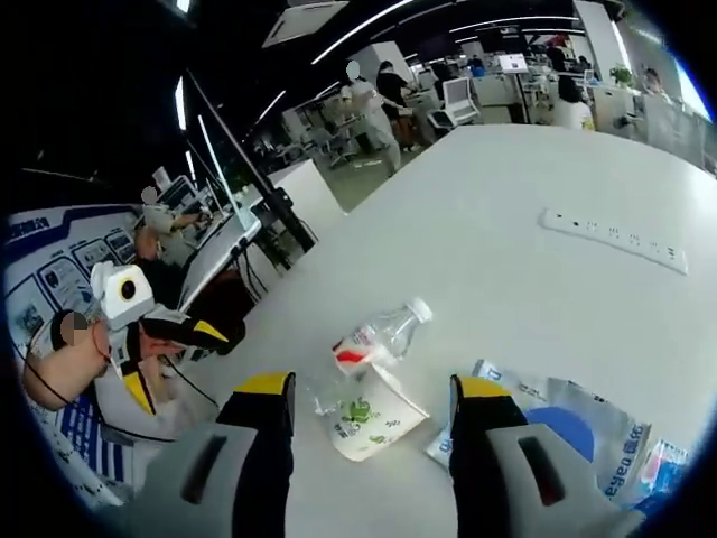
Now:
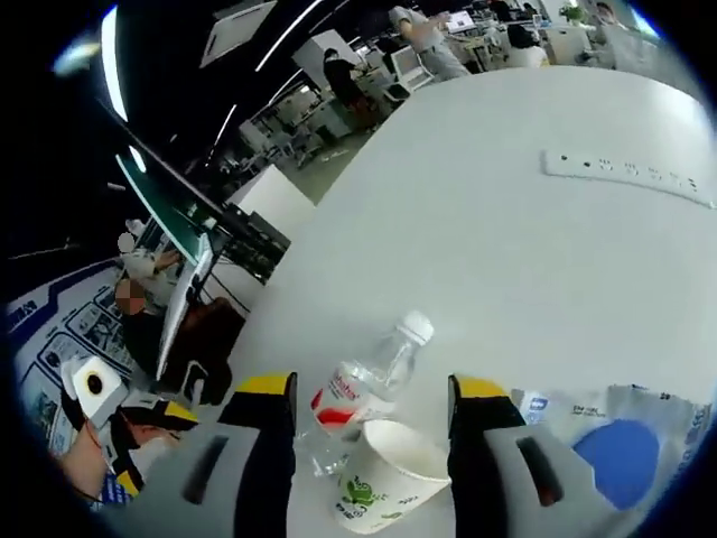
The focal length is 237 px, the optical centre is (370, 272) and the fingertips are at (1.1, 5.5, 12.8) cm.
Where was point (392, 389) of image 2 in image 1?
[396, 346]
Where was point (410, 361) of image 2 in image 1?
[410, 333]
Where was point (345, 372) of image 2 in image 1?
[365, 327]
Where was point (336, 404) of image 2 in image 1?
[354, 347]
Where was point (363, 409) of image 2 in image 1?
[373, 354]
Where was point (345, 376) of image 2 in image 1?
[365, 329]
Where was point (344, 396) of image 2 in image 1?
[361, 342]
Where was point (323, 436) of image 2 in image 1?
[333, 376]
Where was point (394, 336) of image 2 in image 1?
[404, 311]
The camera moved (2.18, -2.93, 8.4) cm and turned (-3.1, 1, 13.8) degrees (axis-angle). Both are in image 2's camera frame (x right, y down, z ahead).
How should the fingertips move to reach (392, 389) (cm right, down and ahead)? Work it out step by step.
Same point in image 1: (396, 346)
Lens distortion: too large to triangulate
Depth ≈ 15.6 cm
Right of the camera ≈ 1.6 cm
Down from the camera ≈ 8.5 cm
From the fingertips = (right, down, depth) - fingertips = (1.6, 8.5, 15.6) - (1.1, 5.5, 12.8) = (0.5, 3.0, 2.8) cm
Between the fingers? no
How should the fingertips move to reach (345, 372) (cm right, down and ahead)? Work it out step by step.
Same point in image 1: (365, 327)
Lens distortion: too large to triangulate
Depth ≈ 16.6 cm
Right of the camera ≈ -1.8 cm
Down from the camera ≈ 7.5 cm
From the fingertips = (right, down, depth) - fingertips = (-1.8, 7.5, 16.6) - (1.1, 5.5, 12.8) = (-2.9, 2.0, 3.8) cm
Between the fingers? no
